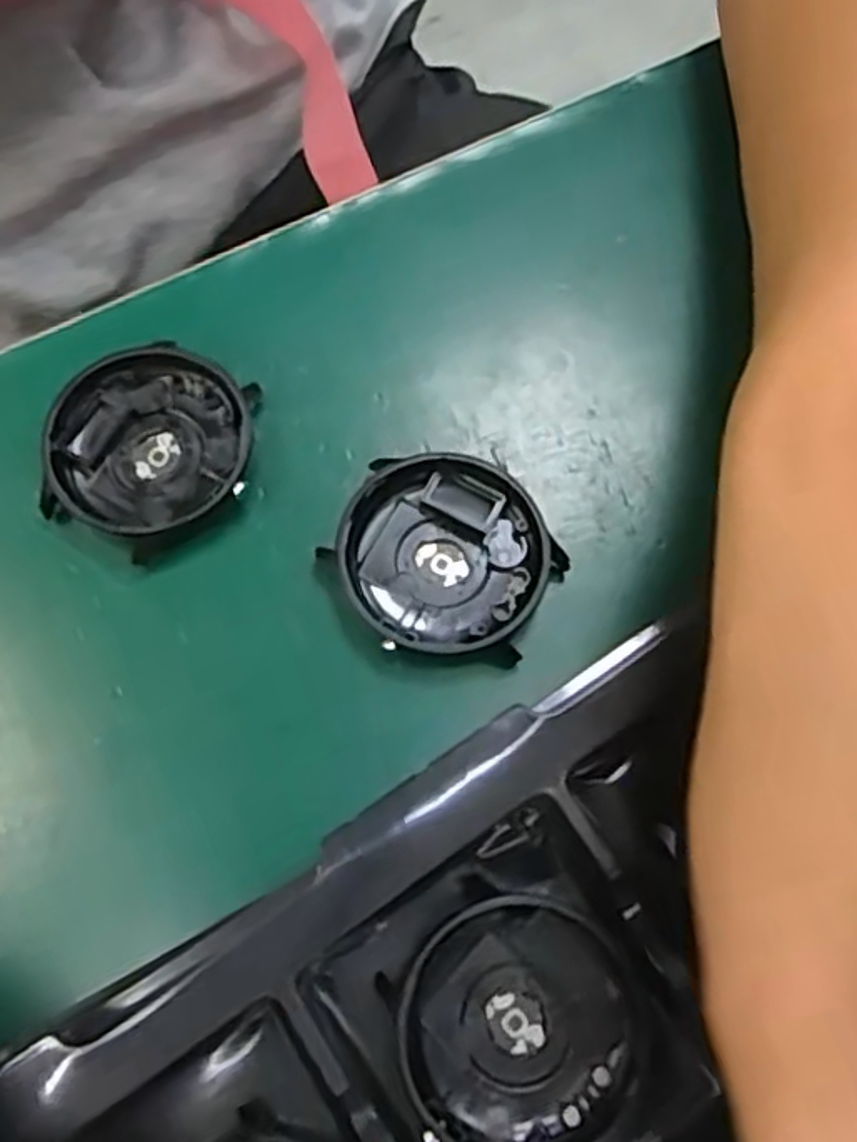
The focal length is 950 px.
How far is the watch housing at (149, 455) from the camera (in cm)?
21.5
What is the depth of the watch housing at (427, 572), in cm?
20.8
